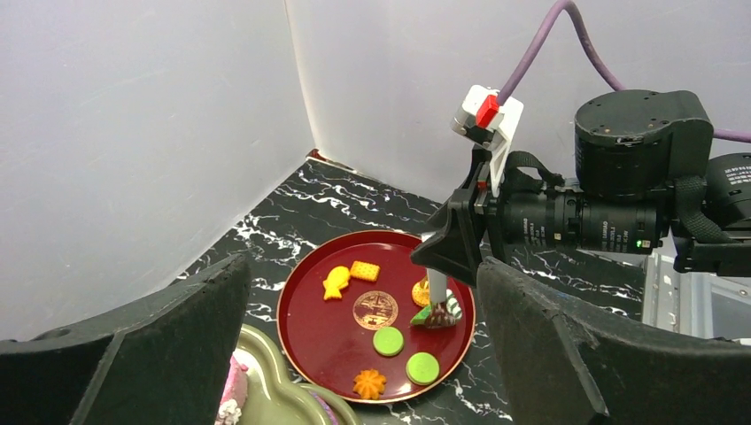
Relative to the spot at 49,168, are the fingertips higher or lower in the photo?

lower

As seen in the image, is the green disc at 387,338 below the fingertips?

yes

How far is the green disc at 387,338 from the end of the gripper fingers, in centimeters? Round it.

45cm

